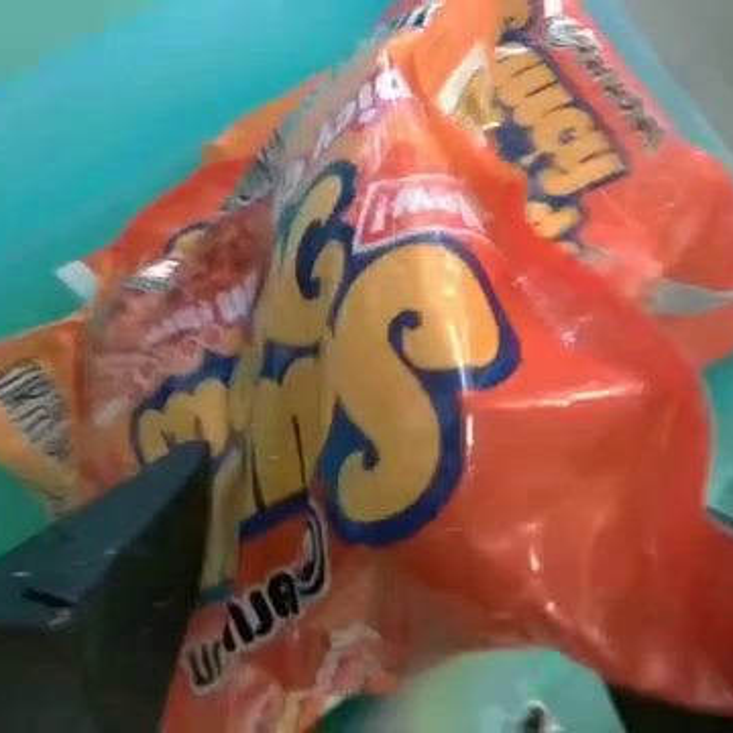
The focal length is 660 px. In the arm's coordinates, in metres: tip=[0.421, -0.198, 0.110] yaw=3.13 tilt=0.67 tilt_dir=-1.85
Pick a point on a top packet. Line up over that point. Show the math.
Top packet: at (455, 387)
Where the gripper would land: (392, 480)
Gap right in the image: about -0.006 m (as if seen from straight overhead; perspective puts the point's pixel right of the landing spot)
Gap up in the image: about 0.005 m
Image right, in the arm's axes = (cos(yaw), sin(yaw)) = (cos(3.13), sin(3.13)) = (-1.000, 0.012)
Image up, in the arm's axes = (-sin(yaw), cos(yaw)) = (-0.012, -1.000)
Move = gap right * image right + gap up * image up = -0.006 * (-1.000, 0.012) + 0.005 * (-0.012, -1.000) = (0.006, -0.005) m
New position = tip + move = (0.421, -0.198) + (0.006, -0.005) = (0.427, -0.203) m
Length of the move = sqrt(0.006^2 + (-0.005)^2) = 0.008 m
Lined up before the move (within 0.02 m)? 0.008 < 0.02, so yes
